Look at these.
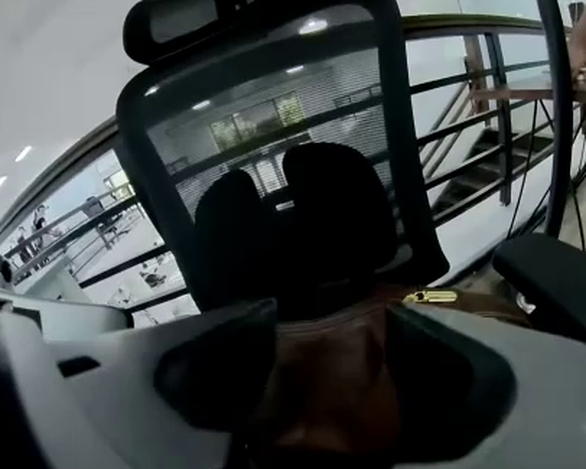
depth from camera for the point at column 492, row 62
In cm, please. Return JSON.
{"value_cm": 46.8}
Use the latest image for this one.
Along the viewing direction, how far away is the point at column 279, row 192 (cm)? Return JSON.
{"value_cm": 31.7}
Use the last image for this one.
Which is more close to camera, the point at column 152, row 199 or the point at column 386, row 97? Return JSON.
{"value": "point at column 386, row 97"}
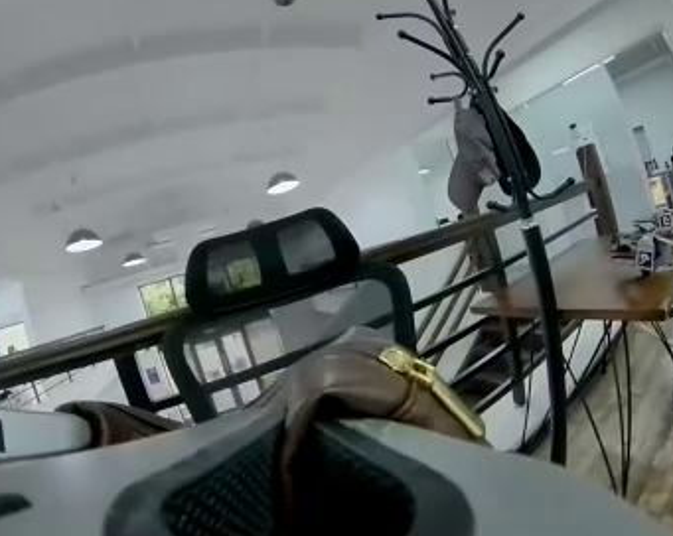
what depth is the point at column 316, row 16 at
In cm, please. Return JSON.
{"value_cm": 264.7}
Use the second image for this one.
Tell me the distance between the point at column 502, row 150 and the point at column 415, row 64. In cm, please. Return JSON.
{"value_cm": 310.1}
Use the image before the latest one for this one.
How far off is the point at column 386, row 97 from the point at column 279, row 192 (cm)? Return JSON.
{"value_cm": 20.6}
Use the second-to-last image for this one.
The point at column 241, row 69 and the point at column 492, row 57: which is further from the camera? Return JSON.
{"value": "point at column 492, row 57"}
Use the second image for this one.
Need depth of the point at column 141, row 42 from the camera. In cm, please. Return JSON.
{"value_cm": 207.9}
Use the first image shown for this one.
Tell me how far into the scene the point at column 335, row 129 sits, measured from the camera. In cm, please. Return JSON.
{"value_cm": 27.3}
